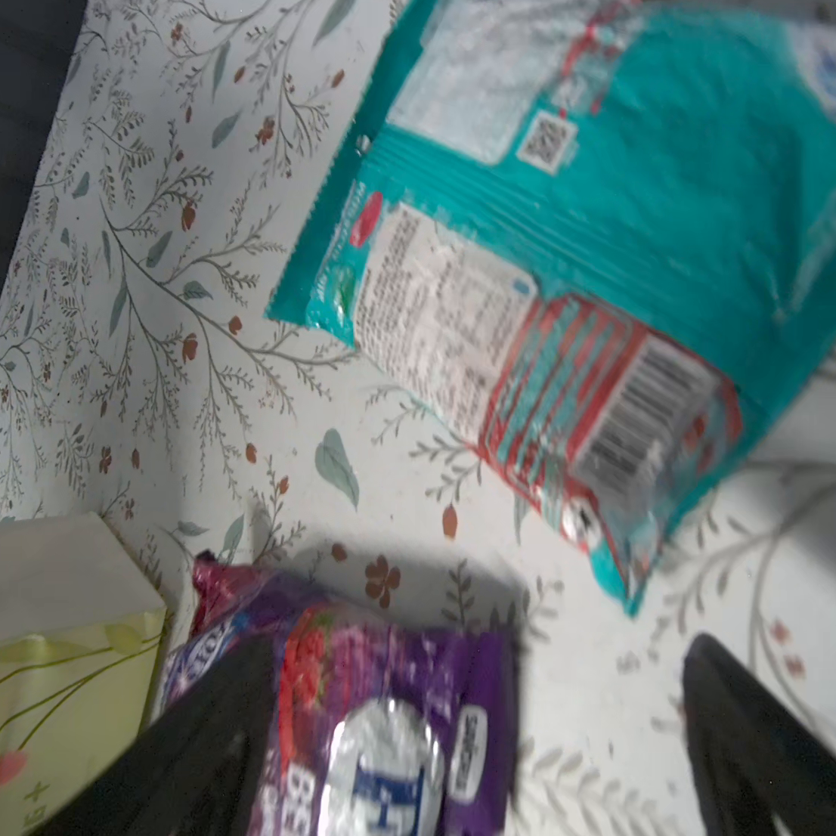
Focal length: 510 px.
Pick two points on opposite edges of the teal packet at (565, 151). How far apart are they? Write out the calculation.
Physical size: about 15.4 cm
Edges: (395, 27), (831, 345)
Apparent size = sqrt((831 - 395)^2 + (345 - 27)^2) = 540 px
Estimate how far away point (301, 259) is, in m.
0.177
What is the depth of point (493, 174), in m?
0.135
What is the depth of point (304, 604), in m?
0.176
